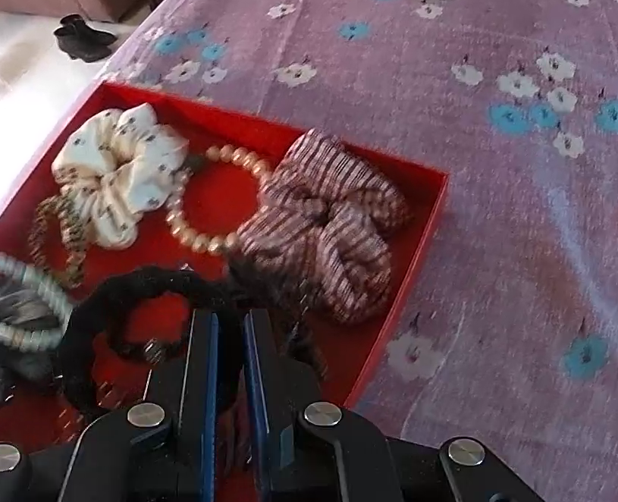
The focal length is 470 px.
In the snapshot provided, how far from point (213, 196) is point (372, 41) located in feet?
0.528

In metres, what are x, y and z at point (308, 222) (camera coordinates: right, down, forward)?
(0.000, -0.013, 0.222)

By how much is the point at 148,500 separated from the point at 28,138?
5.935 ft

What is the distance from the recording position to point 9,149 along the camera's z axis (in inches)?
58.62

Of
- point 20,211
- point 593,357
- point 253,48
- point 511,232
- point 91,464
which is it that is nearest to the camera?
point 91,464

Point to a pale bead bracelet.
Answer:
(1, 330)

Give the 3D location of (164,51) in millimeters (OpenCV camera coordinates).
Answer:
(-110, -156, 328)

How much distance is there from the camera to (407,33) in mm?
303

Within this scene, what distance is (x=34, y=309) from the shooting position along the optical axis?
21.2 centimetres

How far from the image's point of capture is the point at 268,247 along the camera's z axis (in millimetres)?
215

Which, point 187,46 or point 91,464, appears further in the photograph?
point 187,46

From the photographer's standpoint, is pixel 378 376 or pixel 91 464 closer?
pixel 91 464

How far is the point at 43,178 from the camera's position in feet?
0.862

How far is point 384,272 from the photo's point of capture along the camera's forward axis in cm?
20.6

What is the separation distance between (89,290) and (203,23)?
235mm

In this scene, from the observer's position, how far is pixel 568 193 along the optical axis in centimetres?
23.3

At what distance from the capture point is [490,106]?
0.871 feet

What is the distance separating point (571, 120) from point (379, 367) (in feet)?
0.628
